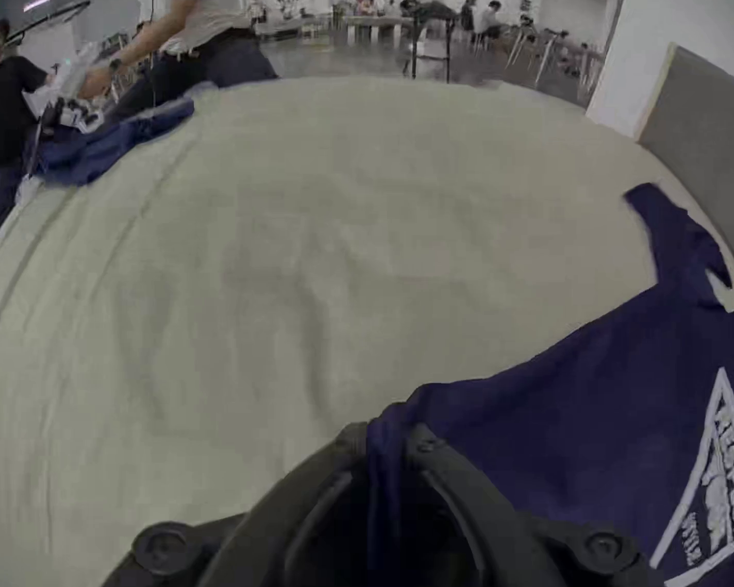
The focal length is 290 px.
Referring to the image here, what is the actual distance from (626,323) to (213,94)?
0.94m

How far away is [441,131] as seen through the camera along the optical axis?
0.40 m

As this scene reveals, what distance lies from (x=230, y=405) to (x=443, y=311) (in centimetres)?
16.4

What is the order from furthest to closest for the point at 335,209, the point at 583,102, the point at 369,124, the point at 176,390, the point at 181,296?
the point at 583,102 > the point at 369,124 > the point at 335,209 > the point at 181,296 > the point at 176,390

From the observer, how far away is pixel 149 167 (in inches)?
14.41

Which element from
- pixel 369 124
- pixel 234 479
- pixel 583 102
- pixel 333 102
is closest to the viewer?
pixel 234 479

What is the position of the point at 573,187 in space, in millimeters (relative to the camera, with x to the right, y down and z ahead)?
(291, -156, 331)

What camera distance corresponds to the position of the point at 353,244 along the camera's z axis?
9.88 inches

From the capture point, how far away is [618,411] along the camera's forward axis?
126 mm

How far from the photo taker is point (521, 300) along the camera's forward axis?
0.22 metres

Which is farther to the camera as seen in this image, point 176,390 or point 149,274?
point 149,274

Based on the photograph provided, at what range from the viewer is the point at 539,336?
0.655 ft

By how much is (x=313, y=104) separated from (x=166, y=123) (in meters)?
0.32

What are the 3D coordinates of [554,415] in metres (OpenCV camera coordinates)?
(0.103, 0.066, 0.130)

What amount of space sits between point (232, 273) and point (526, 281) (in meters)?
0.25

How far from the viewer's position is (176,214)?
28.4 centimetres

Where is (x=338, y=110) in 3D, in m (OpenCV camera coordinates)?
(-0.052, -0.314, 0.442)

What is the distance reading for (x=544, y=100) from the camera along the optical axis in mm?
2232

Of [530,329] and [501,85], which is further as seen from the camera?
[501,85]

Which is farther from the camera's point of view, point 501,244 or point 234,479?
point 501,244

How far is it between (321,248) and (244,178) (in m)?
0.16

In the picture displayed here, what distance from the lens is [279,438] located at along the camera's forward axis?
0.16 metres

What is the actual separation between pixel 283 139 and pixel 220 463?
15.57 inches
